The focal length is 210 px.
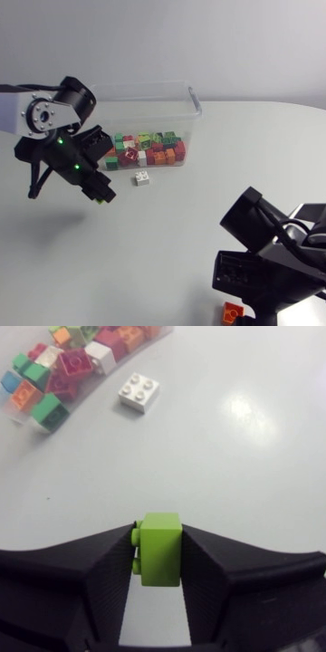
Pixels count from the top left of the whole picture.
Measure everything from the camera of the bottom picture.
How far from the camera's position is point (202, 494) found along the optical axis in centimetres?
19.5

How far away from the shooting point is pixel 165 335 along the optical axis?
219mm

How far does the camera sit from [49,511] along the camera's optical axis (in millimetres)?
193

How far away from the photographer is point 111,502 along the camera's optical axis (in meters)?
0.194

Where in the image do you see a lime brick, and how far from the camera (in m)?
(161,563), 0.094 m

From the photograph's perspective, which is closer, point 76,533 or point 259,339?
point 76,533

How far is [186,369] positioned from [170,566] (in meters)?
0.214

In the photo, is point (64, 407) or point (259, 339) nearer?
point (64, 407)

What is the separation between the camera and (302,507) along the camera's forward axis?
193mm

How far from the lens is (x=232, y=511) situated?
19.3 cm

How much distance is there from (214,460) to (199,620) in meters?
0.161

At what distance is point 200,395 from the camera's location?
0.681 feet

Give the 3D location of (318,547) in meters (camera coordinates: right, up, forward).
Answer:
(0.186, -0.074, 0.187)

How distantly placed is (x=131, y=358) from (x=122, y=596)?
0.249 metres

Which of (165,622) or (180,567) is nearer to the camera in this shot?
(180,567)

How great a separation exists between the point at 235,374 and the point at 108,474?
190 millimetres

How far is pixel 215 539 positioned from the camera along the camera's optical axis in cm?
7.6

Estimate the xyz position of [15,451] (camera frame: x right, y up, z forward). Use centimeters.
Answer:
(-18.0, 4.3, 20.1)
